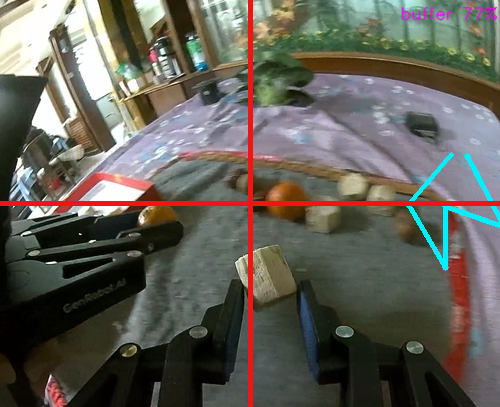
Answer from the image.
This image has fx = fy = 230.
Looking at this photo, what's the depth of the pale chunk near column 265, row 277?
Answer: 10.7 cm.
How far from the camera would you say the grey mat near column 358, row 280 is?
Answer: 14.9 cm.
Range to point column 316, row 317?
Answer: 8.0 cm.
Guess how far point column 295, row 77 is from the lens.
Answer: 37.0 cm.
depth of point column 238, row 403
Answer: 10.7 cm.
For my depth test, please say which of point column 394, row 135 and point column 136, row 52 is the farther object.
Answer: Point column 136, row 52.
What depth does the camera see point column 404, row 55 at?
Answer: 82.1 cm.
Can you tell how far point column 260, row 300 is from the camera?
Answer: 10.3 cm.
